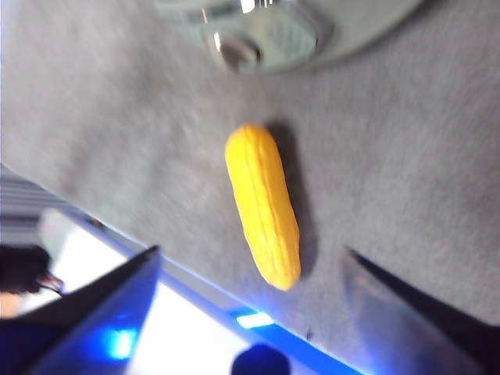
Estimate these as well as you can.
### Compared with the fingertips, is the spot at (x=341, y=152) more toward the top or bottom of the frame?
top

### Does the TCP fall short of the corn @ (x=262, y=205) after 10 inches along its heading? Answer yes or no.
no

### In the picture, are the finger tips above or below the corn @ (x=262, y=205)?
below

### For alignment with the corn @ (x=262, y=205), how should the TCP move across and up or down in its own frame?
0.2 inches to the right / 1.6 inches down

